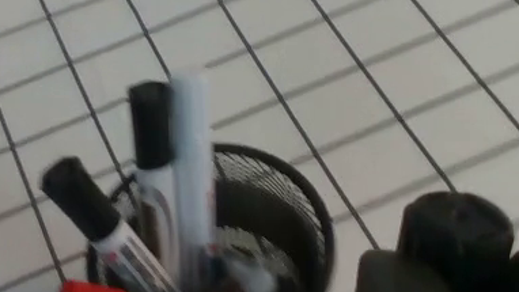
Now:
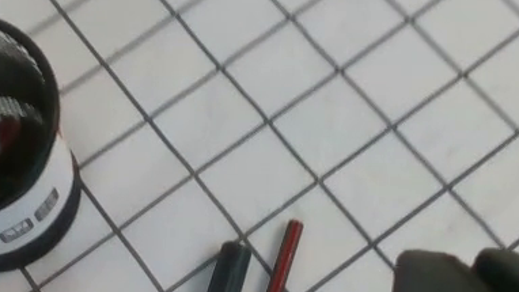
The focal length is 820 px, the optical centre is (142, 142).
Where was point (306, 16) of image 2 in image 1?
out of view
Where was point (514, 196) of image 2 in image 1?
out of view
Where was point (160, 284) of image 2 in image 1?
out of view
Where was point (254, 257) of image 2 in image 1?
out of view
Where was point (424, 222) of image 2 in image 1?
out of view
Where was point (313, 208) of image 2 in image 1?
out of view
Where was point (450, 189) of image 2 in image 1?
out of view
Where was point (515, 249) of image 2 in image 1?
out of view
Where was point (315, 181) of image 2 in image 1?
out of view
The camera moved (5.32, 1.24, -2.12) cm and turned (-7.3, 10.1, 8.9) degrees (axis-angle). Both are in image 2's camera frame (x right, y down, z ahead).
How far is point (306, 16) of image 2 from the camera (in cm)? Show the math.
Same point in image 1: out of view, so can't triangulate
Estimated depth: about 44.1 cm
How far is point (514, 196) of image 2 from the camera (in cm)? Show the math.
Same point in image 1: out of view, so can't triangulate
Estimated depth: about 39.7 cm
